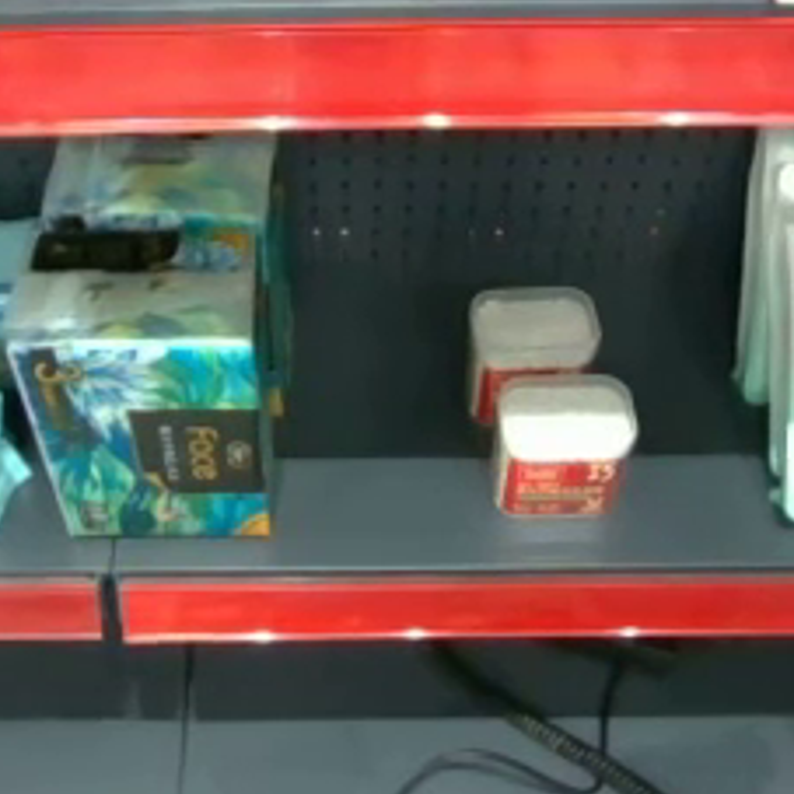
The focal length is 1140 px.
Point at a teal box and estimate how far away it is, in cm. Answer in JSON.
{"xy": [134, 358], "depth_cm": 60.1}
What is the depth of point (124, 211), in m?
0.666
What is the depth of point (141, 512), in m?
0.700
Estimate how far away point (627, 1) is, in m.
0.423
